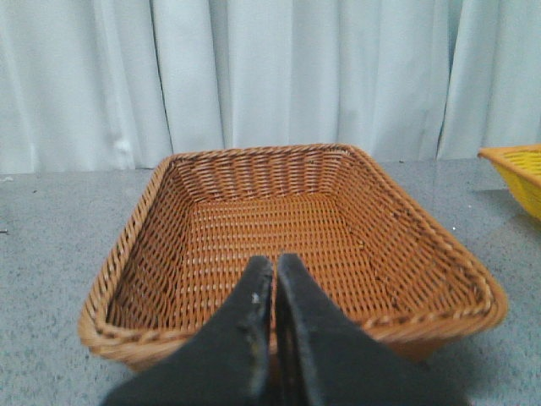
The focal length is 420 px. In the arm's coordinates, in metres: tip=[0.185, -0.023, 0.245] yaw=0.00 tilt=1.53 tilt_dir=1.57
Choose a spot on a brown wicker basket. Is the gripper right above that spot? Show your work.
Brown wicker basket: pixel (439, 280)
Going straight down, the gripper lands: below the picture
Error right in the picture: about 0.120 m
Error up in the picture: about 0.143 m
Picture right, in the arm's axes = (cos(yaw), sin(yaw)) = (cos(0.00), sin(0.00)) = (1.000, 0.000)
Picture up, in the arm's axes = (-sin(yaw), cos(yaw)) = (0.000, 1.000)
Move = error right * picture right + error up * picture up = 0.120 * (1.000, 0.000) + 0.143 * (0.000, 1.000) = (0.120, 0.143) m
Goal = tip + move = (0.185, -0.023) + (0.120, 0.143) = (0.305, 0.120) m
Length of the move = sqrt(0.120^2 + 0.143^2) = 0.187 m
Lined up (within 0.02 m)? 0.187 >= 0.02, so no
